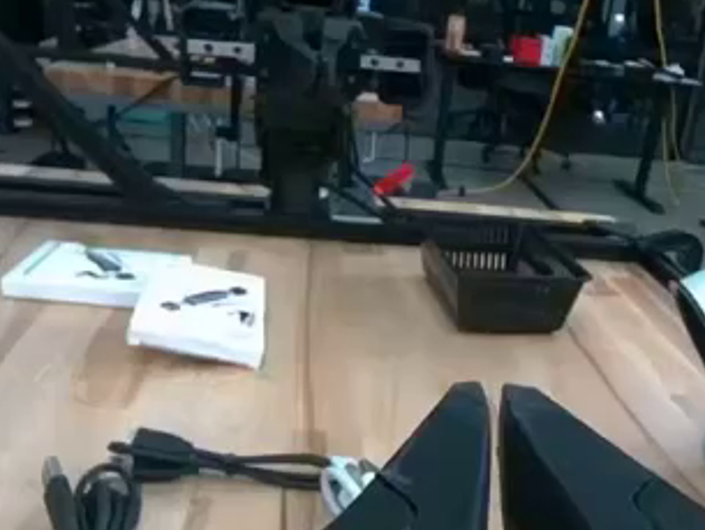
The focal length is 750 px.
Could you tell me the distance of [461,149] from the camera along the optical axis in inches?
169.81

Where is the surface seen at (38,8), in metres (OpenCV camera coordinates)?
(-0.843, -0.694, 2.176)

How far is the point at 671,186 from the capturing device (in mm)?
4242

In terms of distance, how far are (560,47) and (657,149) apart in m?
0.874

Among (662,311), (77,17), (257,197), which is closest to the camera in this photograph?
(662,311)

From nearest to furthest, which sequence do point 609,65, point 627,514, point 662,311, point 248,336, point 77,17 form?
point 627,514 < point 248,336 < point 662,311 < point 77,17 < point 609,65

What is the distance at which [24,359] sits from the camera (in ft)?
1.603

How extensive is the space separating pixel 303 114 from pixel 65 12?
1.495 m

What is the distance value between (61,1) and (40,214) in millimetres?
1438

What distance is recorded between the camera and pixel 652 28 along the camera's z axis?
4.125m

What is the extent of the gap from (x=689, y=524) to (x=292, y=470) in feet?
1.152

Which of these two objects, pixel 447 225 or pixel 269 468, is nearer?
pixel 269 468

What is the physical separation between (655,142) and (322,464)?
4.189 meters

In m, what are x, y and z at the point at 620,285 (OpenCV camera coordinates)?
(0.263, 0.020, 0.715)

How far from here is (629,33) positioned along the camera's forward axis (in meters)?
4.152

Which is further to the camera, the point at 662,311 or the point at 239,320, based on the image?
the point at 662,311

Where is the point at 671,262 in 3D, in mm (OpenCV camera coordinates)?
(331, -3, 752)

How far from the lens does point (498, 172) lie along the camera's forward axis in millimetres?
4291

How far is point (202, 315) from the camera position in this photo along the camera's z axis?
522mm

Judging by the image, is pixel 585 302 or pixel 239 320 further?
pixel 585 302

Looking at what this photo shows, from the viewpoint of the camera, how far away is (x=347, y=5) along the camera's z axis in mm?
574

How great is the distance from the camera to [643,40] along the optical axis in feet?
13.641

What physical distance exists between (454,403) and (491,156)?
4323mm
